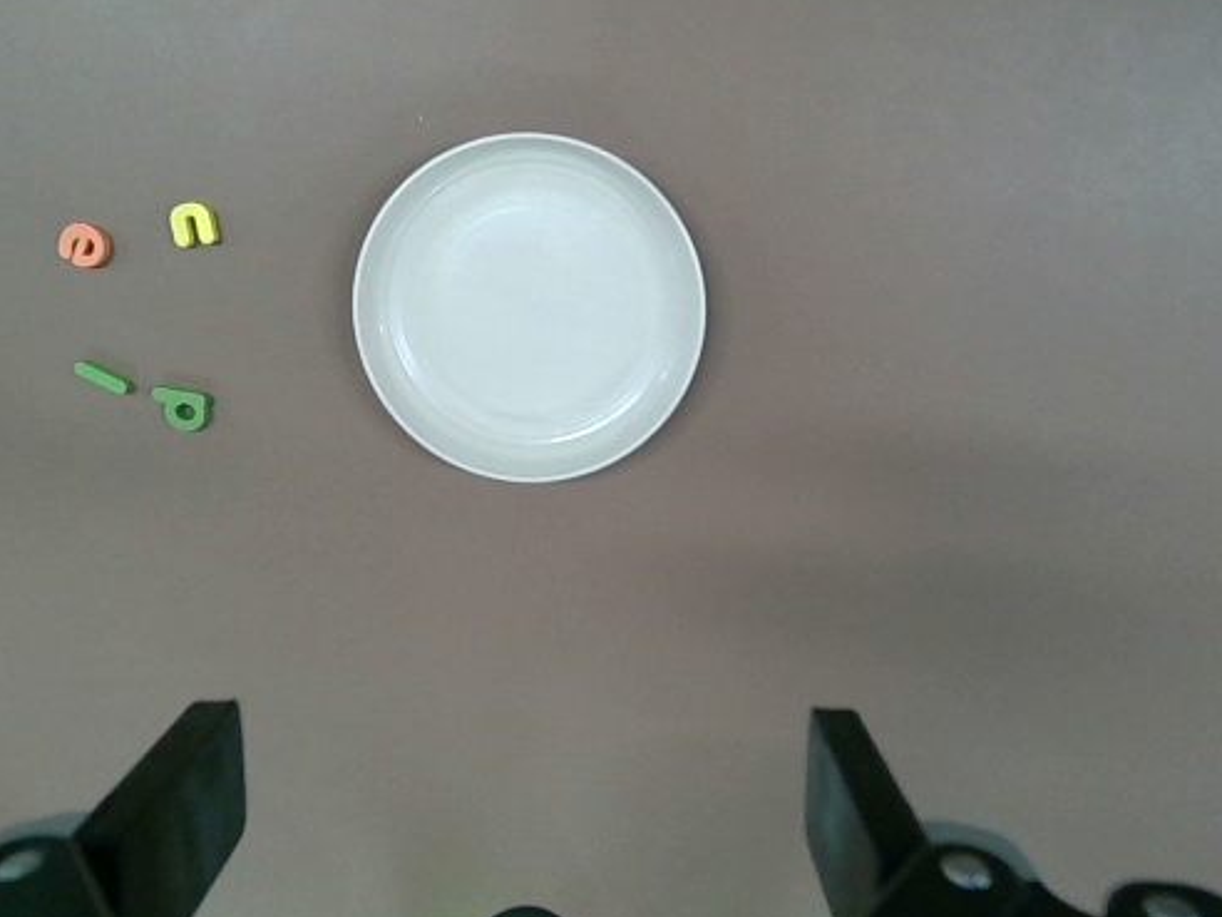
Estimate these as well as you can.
<question>Range to the beige plate?
1) 562 millimetres 2) 347 millimetres</question>
<answer>1</answer>
<question>Give me the width of the beige plate, please.
1) 377 millimetres 2) 1329 millimetres 3) 708 millimetres 4) 201 millimetres</question>
<answer>4</answer>
